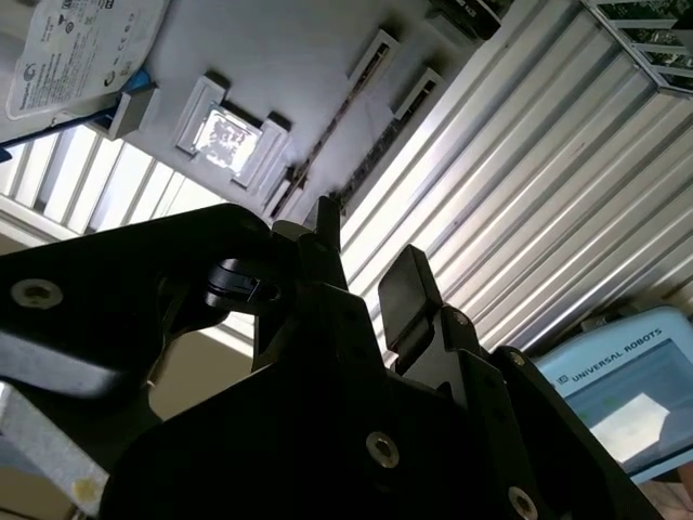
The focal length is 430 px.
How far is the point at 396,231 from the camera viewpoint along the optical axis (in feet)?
1.116

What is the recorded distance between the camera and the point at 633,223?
0.337 meters

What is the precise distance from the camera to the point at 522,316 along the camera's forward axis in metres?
0.382

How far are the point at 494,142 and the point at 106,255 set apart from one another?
0.284 m

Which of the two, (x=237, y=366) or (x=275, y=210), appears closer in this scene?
(x=275, y=210)

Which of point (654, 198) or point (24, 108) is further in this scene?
point (654, 198)

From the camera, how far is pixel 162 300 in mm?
84

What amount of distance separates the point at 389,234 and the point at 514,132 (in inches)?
4.62

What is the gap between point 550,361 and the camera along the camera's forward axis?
36.5 centimetres

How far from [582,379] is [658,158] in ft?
0.621

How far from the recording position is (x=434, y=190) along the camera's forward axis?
12.72 inches

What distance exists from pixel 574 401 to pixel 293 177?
31.9 cm

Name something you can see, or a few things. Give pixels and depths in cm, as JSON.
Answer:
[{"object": "ram", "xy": [391, 134], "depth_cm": 29.4}]

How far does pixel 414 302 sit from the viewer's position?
128 mm

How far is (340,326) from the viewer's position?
8.3 centimetres

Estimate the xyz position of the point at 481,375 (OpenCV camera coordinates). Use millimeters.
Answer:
(29, 24, 90)

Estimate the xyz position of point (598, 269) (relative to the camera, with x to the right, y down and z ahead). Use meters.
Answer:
(0.213, 0.008, 0.357)

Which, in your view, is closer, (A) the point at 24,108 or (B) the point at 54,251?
(B) the point at 54,251
